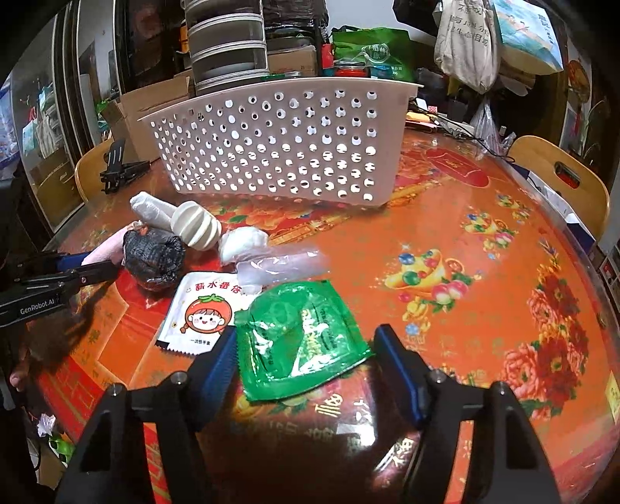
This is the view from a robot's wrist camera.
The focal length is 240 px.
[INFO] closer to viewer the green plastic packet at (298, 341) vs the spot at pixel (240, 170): green plastic packet at (298, 341)
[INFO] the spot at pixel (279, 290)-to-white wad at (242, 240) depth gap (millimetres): 25
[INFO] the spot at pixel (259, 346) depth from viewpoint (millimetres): 115
